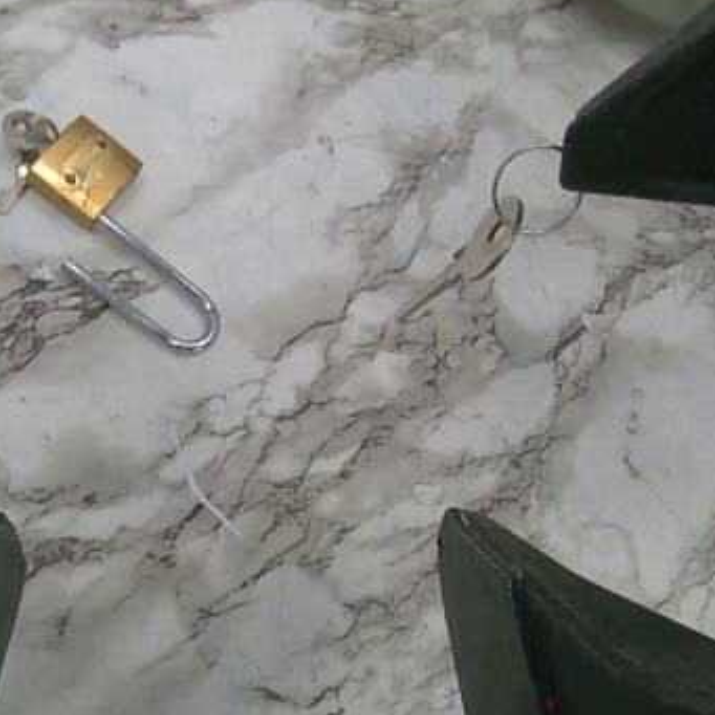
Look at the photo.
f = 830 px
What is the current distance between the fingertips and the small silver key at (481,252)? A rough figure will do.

It's 23 centimeters.

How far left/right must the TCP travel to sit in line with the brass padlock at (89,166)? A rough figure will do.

Probably 5 centimeters left.

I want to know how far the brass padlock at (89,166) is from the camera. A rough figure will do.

Approximately 27 centimeters.

